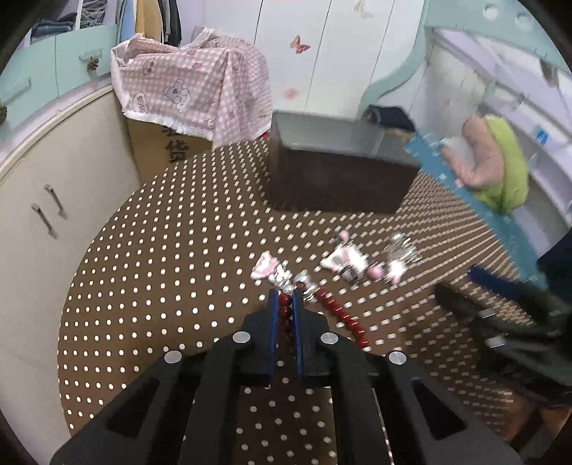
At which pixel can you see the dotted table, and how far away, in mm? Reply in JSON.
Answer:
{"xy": [161, 286], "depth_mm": 142}

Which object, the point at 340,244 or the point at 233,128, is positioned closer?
the point at 340,244

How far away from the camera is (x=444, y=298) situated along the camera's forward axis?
0.120 metres

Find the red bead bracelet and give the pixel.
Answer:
(341, 315)

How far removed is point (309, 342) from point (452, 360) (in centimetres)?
15.4

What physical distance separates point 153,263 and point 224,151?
7.12 inches

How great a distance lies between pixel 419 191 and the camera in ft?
0.927

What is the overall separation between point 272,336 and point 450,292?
12.1 cm

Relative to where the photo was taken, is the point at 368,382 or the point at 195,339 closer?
the point at 368,382

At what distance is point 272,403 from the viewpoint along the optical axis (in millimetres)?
104

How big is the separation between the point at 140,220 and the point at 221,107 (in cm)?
56.3

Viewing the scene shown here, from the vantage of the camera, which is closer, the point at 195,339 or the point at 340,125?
the point at 195,339

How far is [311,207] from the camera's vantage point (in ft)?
0.682

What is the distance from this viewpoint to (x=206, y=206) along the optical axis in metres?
0.199

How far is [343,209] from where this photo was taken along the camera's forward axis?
0.215 meters

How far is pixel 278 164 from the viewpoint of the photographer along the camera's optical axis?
0.173 m

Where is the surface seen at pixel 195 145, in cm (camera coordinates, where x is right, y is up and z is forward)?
(-35.4, 36.5, 74.8)

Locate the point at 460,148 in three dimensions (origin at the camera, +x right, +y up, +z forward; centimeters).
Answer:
(118.4, 61.8, 106.2)

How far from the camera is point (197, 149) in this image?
76.3 centimetres
